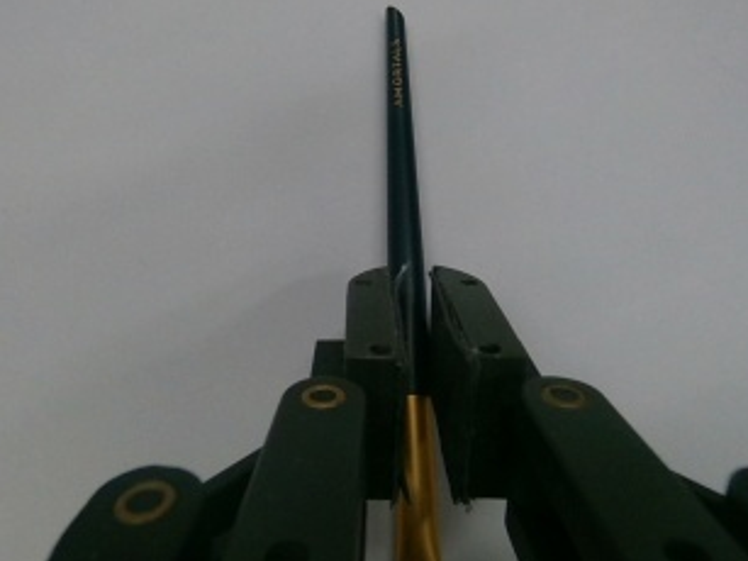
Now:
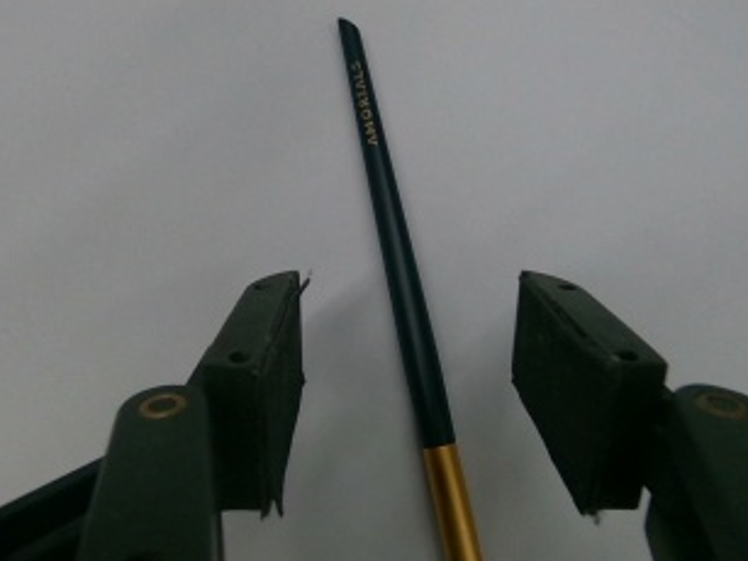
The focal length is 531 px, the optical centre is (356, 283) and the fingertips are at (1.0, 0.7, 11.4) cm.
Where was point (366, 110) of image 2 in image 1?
[398, 79]
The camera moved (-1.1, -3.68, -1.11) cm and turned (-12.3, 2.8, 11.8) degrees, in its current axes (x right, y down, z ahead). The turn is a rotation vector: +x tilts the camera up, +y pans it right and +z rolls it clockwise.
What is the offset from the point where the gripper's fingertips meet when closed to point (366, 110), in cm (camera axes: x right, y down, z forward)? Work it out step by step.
In image 1: (398, 79)
Lens distortion: small
Corrected for the turn = (398, 79) rotated by (12.3, -2.8, -11.8) degrees = (315, -67)
Shift in y = -67 − 110 = -177 px
Pixels from centre = -67 − 283 = -350 px
Depth = (focal length × move down − pixels from centre × move ahead) / shift = (531 × (-3.68) − (-350) × (-1.11)) / (-177) = (-1954.08 − 388.5) / (-177) = -2342.58 / (-177) = 13.2 cm
Right of the camera = (x − centre x) × depth / focal length = (366 − 356) × 13.2 / 531 = 0.2 cm
Down from the camera = (y − centre y) × depth / focal length = (110 − 283) × 13.2 / 531 = -4.3 cm
Offset = (right, down, depth) − fingertips = (0.2, -4.3, 13.2) − (1.0, 0.7, 11.4) = (-0.8, -5.0, 1.8) cm
Is that point where the fingertips would close? no
